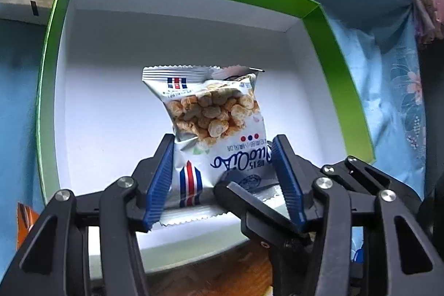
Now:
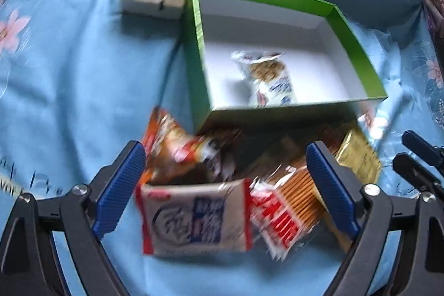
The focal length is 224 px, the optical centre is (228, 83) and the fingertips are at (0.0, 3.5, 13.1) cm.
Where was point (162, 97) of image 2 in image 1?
[32, 180]
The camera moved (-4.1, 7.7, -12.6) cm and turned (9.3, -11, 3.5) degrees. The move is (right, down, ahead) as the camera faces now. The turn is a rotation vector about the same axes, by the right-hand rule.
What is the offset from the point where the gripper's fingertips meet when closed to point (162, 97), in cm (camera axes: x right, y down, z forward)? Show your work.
Same point in image 1: (32, 180)
Lens distortion: too large to triangulate
Depth ≈ 24.1 cm
Right of the camera ≈ -7.4 cm
Down from the camera ≈ 1.6 cm
Offset = (right, down, depth) - fingertips = (-7.4, 1.6, 24.1) - (0.0, 3.5, 13.1) = (-7.4, -1.9, 11.0) cm
Is that point where the fingertips would close? no
